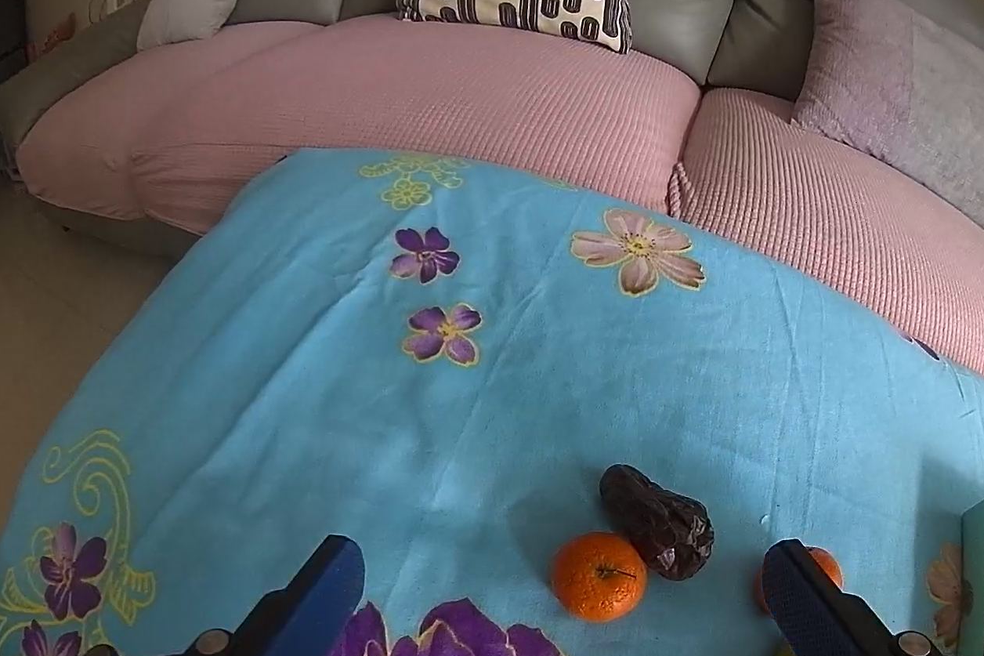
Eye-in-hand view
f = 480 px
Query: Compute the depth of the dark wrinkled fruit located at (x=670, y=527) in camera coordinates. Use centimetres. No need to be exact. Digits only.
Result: 18
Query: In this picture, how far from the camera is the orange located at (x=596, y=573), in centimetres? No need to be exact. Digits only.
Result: 17
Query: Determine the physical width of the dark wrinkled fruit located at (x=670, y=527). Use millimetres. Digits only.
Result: 27
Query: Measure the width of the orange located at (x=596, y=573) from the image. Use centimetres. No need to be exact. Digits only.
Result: 3
